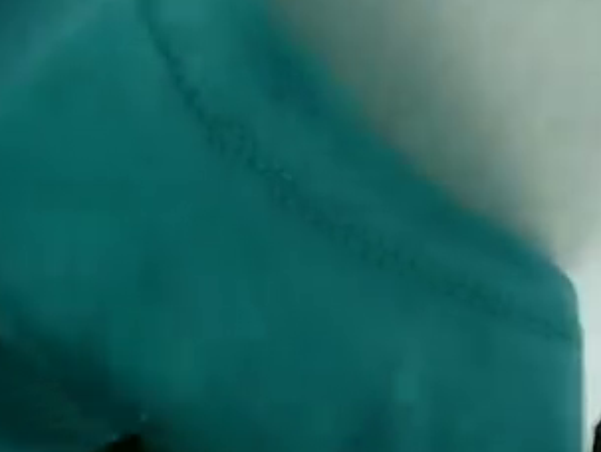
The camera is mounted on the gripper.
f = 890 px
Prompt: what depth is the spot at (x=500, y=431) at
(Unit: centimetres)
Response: 12.2 centimeters

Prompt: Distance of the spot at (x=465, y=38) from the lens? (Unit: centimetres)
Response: 11.3 centimeters

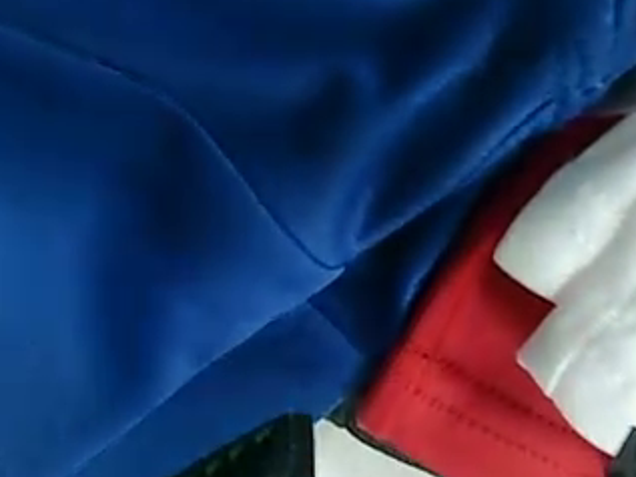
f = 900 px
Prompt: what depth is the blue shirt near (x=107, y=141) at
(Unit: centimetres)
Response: 15.1 centimeters

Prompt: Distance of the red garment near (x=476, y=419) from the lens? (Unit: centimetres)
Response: 15.0 centimeters

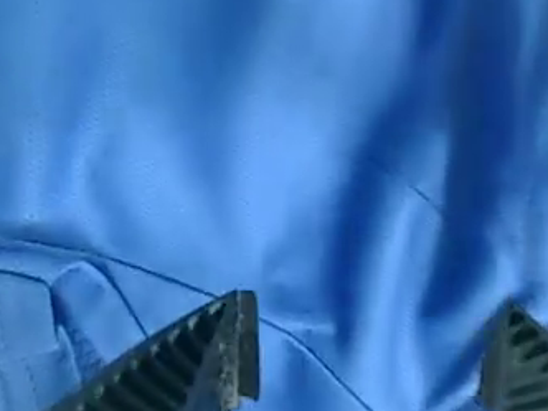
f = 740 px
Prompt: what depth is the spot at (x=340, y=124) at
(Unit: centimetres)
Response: 16.8 centimeters

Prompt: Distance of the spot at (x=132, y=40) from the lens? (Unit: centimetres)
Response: 15.7 centimeters

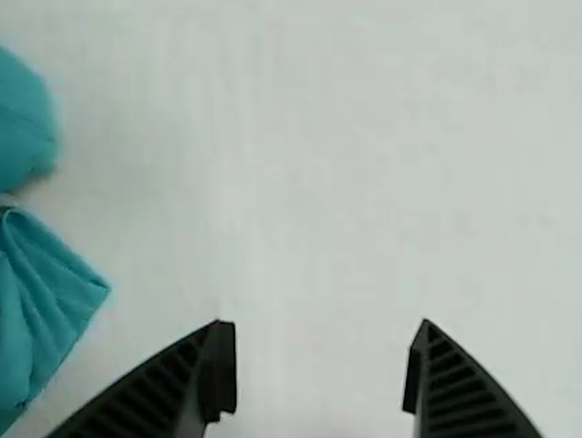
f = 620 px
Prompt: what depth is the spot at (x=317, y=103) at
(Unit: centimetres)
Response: 21.7 centimeters

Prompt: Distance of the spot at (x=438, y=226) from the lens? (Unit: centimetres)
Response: 22.2 centimeters

